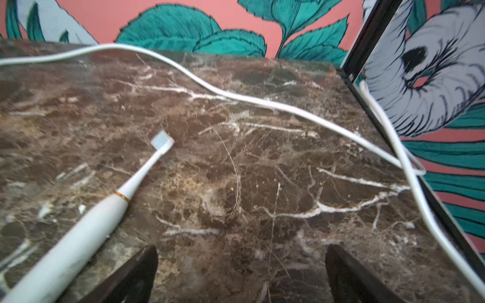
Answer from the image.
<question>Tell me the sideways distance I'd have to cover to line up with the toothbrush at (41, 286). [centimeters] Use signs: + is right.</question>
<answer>-13.7</answer>
